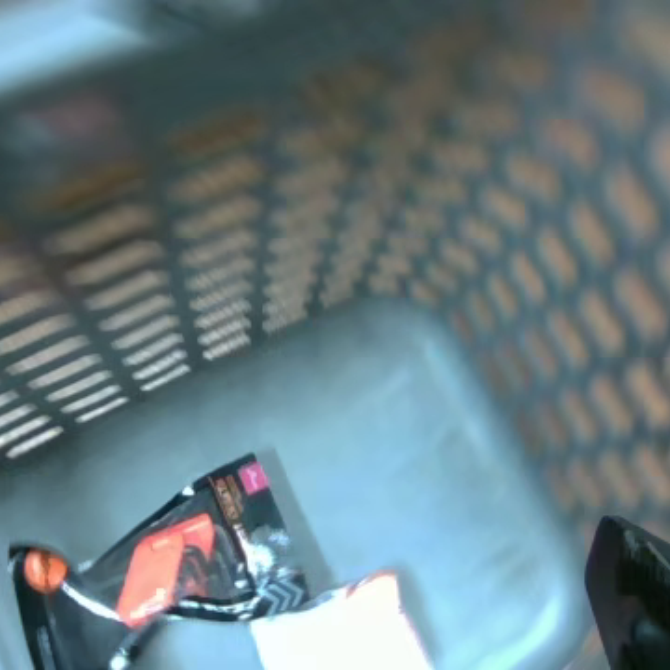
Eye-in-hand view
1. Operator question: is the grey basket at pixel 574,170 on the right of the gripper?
yes
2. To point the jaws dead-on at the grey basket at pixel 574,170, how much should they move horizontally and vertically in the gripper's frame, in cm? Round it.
10 to the right, 3 up
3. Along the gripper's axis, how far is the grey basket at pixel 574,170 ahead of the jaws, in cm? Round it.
14
